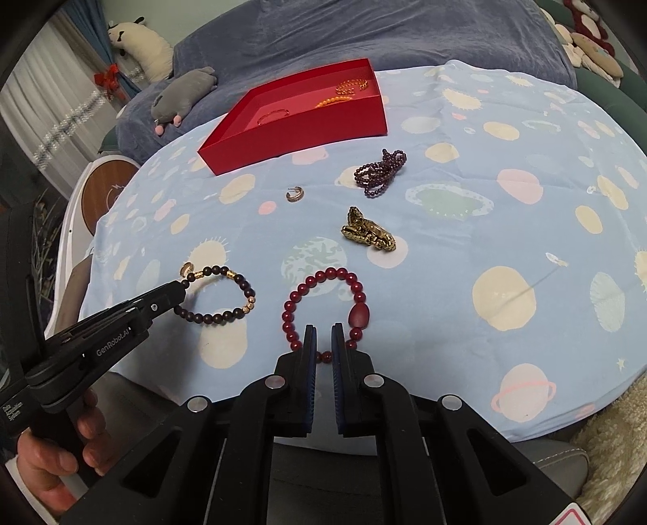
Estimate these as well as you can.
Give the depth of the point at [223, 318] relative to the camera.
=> 0.184 m
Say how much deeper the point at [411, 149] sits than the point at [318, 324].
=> 0.062 m
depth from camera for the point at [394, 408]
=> 0.062 m
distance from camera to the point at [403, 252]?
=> 0.169 m
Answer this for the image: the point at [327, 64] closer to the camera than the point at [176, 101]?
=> yep
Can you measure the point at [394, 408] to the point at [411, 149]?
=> 0.240 m
